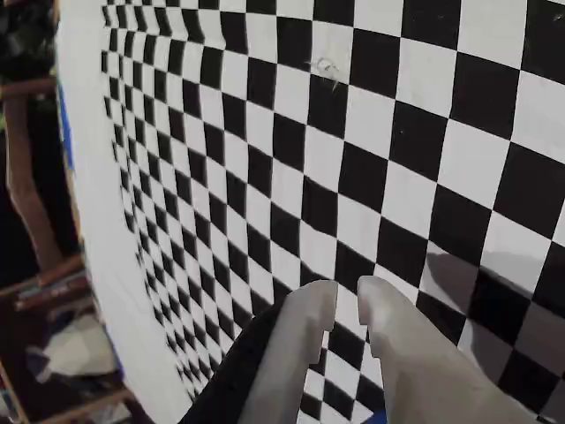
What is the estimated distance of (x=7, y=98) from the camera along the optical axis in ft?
2.082

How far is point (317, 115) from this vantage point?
173 mm

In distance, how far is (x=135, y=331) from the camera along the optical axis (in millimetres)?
520

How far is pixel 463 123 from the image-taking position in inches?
5.03

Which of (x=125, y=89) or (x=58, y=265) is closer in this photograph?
(x=125, y=89)

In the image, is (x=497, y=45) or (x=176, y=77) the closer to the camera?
(x=497, y=45)

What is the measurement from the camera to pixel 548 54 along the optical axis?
101mm

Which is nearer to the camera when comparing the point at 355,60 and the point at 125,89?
the point at 355,60

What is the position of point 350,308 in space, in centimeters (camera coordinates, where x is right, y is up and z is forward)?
(1.3, -4.0, 19.2)

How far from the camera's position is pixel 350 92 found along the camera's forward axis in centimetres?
15.7

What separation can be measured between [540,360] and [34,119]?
2.993 ft

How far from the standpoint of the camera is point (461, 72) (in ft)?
0.403

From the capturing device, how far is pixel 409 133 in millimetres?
144

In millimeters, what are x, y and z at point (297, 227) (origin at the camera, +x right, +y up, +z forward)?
(-8, -8, 202)

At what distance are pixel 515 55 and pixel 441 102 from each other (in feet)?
0.094

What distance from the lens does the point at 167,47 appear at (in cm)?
25.0

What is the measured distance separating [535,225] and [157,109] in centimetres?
23.3

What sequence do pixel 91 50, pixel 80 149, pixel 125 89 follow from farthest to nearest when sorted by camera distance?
pixel 80 149
pixel 91 50
pixel 125 89

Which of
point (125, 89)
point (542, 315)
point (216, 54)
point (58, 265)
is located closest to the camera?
point (542, 315)

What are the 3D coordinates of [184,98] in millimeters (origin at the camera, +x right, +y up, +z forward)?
(-71, 59, 248)

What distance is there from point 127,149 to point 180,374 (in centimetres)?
22.0

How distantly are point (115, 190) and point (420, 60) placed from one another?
0.353 metres

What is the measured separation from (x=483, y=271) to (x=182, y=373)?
35.9 centimetres
